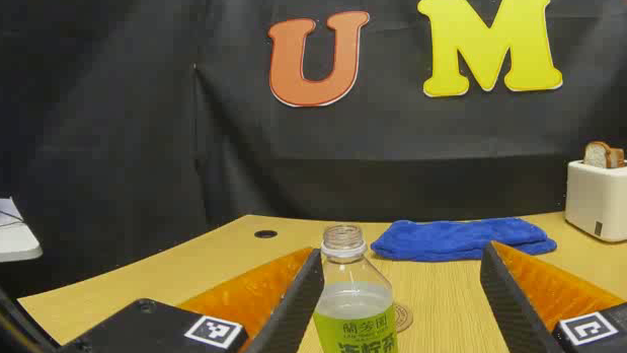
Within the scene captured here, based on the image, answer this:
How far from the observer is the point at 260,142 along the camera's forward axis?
2.812ft

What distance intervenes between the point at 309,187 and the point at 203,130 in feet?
1.26

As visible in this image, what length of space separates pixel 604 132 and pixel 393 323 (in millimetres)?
699

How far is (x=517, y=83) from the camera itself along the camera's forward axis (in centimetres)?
57.5

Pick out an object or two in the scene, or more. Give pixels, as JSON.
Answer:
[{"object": "water bottle", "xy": [357, 313]}]

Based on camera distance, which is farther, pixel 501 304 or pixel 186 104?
pixel 186 104

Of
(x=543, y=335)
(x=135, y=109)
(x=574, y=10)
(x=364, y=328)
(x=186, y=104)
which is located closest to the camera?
(x=543, y=335)

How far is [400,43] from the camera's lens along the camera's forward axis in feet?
2.24

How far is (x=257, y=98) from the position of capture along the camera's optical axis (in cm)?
85.4

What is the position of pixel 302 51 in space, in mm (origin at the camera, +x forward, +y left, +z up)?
(793, 42, 366)

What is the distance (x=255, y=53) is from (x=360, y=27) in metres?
0.32

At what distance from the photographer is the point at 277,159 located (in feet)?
2.77

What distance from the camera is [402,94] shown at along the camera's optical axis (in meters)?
0.69

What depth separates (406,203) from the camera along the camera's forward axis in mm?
730

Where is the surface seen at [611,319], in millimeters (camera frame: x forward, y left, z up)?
(55, -77, -54)

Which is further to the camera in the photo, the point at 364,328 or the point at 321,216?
the point at 321,216

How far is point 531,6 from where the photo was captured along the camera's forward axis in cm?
52.1

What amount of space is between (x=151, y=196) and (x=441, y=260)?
751mm
